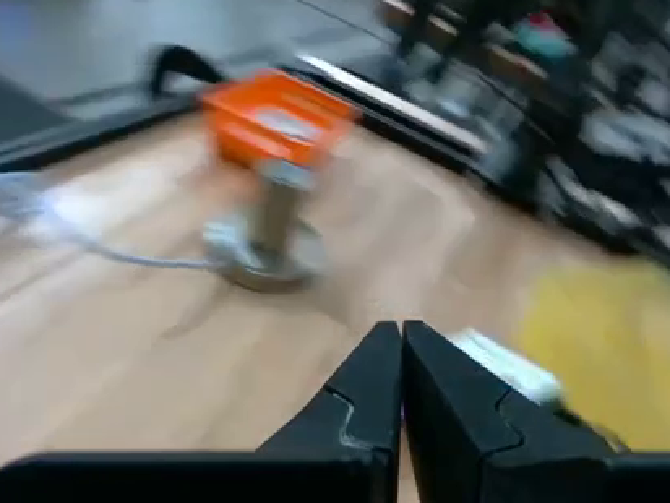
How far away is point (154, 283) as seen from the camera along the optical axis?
38.2cm

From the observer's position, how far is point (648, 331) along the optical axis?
526 millimetres

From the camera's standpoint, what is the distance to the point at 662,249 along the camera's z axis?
2.255 feet

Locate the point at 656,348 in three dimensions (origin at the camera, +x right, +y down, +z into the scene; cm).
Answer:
(32.8, 9.9, 51.5)

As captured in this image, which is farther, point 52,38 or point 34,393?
point 52,38

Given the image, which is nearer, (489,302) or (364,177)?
(489,302)

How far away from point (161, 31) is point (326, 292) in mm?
3317

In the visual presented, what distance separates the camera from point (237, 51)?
3.38 metres

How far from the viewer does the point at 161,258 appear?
15.91 inches

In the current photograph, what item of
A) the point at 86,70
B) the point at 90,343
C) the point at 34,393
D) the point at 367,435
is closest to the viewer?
the point at 367,435

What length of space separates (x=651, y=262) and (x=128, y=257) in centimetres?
62.8

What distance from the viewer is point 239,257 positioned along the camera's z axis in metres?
0.40

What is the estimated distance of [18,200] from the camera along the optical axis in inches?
14.70

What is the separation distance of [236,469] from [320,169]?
57.3 cm

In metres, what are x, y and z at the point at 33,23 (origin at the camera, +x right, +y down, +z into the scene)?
(-1.572, -1.190, 2.821)

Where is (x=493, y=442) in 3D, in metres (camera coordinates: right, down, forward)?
(0.018, 0.022, 0.059)

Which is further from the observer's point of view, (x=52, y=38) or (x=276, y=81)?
(x=52, y=38)

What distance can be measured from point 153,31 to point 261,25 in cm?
97.6

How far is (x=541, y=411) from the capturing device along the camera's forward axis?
0.07m

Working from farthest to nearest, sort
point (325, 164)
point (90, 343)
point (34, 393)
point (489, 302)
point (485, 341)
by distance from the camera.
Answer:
1. point (325, 164)
2. point (489, 302)
3. point (485, 341)
4. point (90, 343)
5. point (34, 393)

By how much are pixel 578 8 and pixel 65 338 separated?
15.35 inches

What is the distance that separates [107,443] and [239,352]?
0.323 ft

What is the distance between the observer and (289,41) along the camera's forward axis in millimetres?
3835
